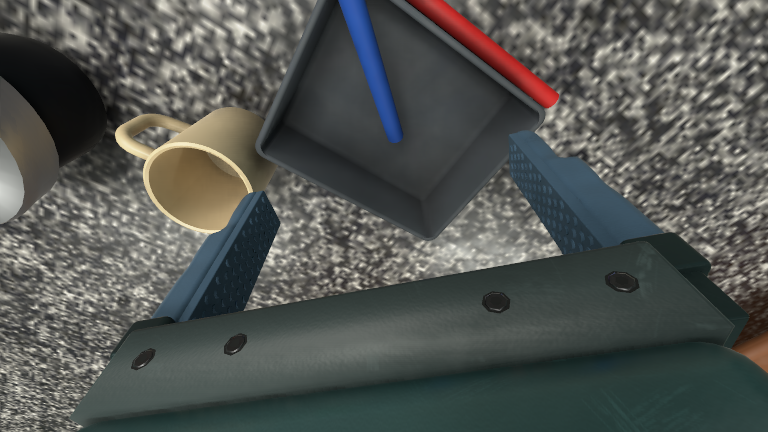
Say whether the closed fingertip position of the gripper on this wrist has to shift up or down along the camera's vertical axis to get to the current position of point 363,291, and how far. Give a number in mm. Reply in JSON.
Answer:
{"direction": "down", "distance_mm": 31}

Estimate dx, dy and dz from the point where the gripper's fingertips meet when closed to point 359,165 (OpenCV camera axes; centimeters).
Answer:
(-2.6, -3.7, 19.3)

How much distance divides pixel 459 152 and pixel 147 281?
446mm

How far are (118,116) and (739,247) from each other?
73.2 centimetres

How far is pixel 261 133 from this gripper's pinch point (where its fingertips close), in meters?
0.148

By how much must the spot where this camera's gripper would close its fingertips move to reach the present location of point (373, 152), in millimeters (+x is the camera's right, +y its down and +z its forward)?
(-11, -50, 188)

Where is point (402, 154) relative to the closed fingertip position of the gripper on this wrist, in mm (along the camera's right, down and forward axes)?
(19, -48, 189)

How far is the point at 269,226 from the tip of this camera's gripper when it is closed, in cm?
5.7

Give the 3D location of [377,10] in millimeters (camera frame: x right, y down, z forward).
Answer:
(-5, -167, 269)

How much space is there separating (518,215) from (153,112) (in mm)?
402

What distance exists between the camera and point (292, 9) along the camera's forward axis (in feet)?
0.894

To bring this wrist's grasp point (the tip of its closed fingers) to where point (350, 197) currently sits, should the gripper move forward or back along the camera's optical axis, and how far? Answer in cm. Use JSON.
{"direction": "forward", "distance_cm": 13.8}

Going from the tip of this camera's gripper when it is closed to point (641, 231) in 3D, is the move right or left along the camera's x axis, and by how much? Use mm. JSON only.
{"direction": "right", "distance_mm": 61}

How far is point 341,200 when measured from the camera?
37.9 centimetres

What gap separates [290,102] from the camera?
30.7cm

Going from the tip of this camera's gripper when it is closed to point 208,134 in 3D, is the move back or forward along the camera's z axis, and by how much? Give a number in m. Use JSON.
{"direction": "forward", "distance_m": 0.103}

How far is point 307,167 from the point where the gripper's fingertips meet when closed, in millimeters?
152

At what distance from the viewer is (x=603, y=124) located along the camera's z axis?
328mm

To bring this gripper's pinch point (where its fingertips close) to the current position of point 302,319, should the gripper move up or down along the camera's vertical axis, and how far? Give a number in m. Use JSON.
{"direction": "down", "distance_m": 0.036}

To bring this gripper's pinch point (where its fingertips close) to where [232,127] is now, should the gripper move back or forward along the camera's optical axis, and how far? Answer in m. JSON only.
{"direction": "forward", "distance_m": 0.126}
